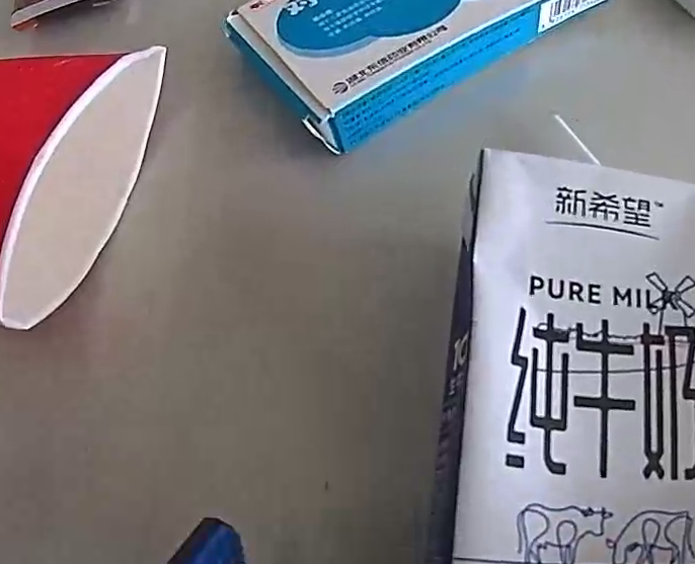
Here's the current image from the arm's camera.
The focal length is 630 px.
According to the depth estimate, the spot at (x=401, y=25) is 6.7 in from the camera.
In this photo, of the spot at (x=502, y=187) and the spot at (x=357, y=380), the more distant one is the spot at (x=357, y=380).
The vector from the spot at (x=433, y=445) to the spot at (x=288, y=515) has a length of 1.5 in.
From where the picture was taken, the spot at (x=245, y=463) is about 5.7 in away.
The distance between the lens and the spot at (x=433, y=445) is 5.5 in.
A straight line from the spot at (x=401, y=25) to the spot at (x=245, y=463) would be 5.0 in long.
